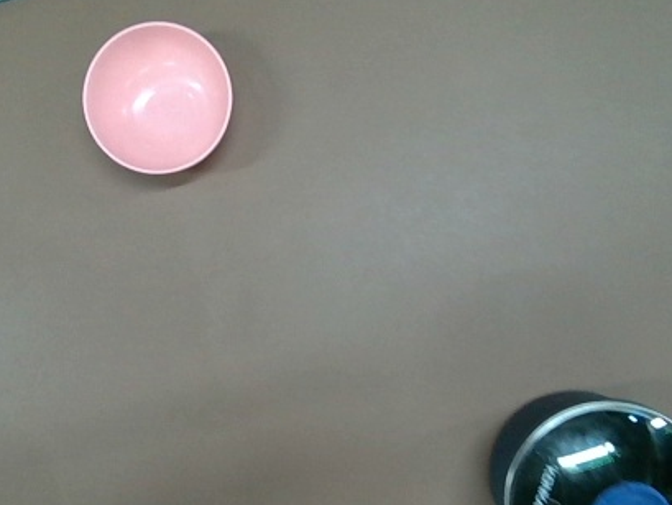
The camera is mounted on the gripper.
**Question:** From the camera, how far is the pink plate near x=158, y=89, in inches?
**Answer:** 24.3in

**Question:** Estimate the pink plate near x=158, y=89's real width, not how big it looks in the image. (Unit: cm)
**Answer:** 13.9cm

